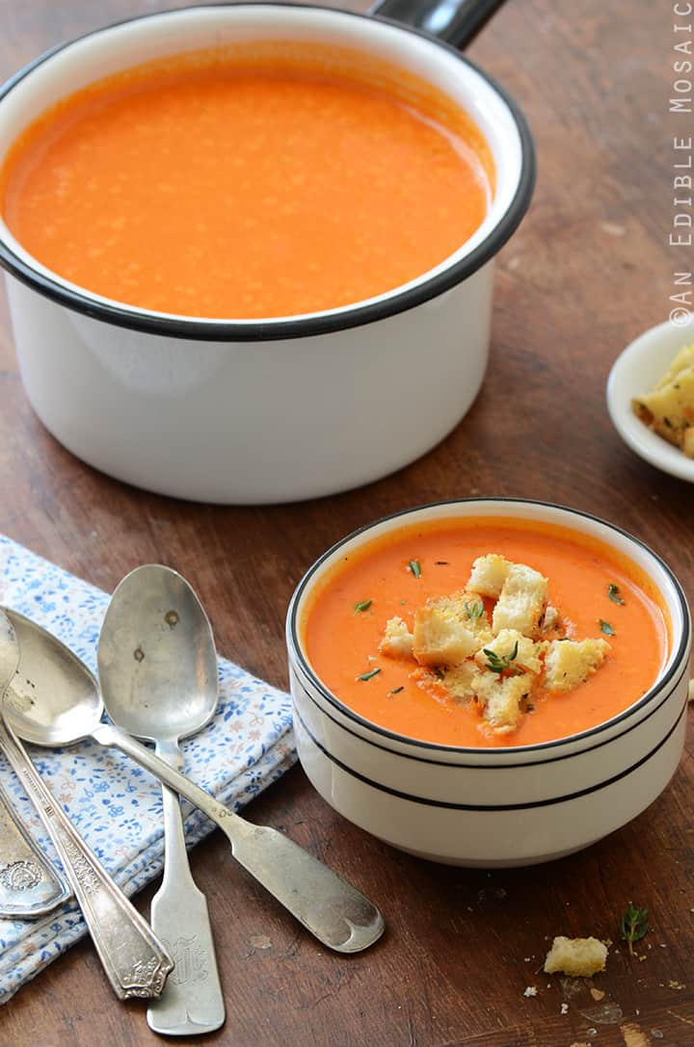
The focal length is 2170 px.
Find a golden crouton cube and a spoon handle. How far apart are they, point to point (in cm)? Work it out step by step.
Golden crouton cube: at (521, 601), depth ≈ 68.4 cm
Spoon handle: at (182, 933), depth ≈ 66.5 cm
Offset in the image plane ≈ 14.6 cm
Depth offset = 68.4 - 66.5 = 1.9 cm
Straight-line distance = sqrt(offset in the image plane^2 + depth offset^2) = sqrt(14.6^2 + 1.9^2) = 14.7 cm
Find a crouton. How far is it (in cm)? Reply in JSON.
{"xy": [447, 630], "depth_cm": 66.9}
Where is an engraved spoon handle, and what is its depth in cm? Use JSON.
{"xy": [274, 859], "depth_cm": 68.0}
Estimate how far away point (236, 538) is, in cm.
82.9
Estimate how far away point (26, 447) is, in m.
0.88
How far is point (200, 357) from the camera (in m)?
0.78
